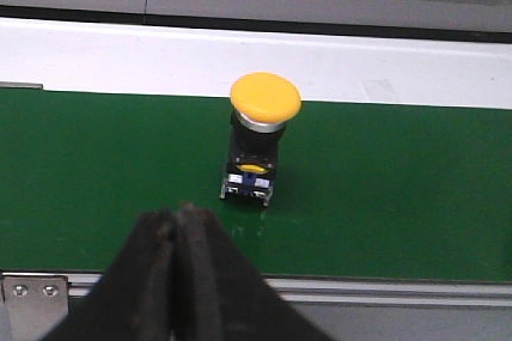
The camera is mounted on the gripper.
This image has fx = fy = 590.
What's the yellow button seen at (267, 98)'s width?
0.038 meters.
